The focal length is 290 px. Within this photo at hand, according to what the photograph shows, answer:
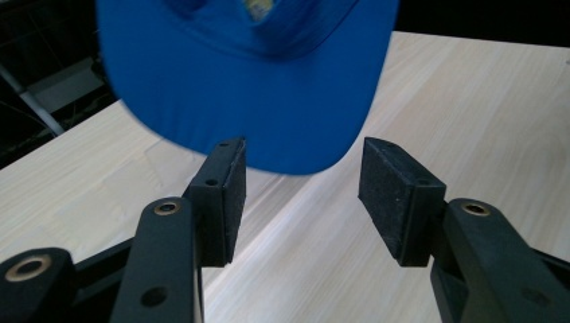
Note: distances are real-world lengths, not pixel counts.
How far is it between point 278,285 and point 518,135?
0.25 metres

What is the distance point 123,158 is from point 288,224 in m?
0.24

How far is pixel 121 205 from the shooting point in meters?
0.25

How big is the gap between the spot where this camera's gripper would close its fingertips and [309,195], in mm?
157

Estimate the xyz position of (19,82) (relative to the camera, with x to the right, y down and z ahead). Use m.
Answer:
(-1.188, -0.353, 1.295)

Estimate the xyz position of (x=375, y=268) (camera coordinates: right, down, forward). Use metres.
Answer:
(0.065, 0.076, 0.208)

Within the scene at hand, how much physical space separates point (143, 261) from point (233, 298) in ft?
0.58

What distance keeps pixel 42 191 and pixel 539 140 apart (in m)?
0.53

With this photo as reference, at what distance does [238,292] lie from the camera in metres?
0.21

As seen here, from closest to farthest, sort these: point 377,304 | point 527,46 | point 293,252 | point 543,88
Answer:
point 377,304
point 293,252
point 543,88
point 527,46

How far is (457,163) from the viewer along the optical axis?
258mm

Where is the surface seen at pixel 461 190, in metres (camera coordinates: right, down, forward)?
(0.145, 0.023, 0.238)

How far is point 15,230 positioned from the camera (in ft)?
1.01

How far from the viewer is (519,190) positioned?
0.23 metres

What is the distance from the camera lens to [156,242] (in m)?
0.06

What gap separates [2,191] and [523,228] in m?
0.55

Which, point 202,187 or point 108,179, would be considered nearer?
point 202,187

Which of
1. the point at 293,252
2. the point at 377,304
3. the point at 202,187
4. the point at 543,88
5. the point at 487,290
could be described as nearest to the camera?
the point at 487,290

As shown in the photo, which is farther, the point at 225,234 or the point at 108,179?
the point at 108,179

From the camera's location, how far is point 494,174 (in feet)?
0.80

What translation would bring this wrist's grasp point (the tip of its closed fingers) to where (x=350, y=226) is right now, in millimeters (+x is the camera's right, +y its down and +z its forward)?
(43, 50, 124)

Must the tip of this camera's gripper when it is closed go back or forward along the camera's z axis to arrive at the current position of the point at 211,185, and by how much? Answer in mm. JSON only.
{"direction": "back", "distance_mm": 30}

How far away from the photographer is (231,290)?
0.714ft

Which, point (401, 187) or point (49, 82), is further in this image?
point (49, 82)

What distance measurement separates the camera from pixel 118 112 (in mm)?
451

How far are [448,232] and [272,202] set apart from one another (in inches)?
8.05

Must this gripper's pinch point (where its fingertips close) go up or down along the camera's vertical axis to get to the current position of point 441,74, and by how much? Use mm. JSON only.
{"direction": "up", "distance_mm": 109}
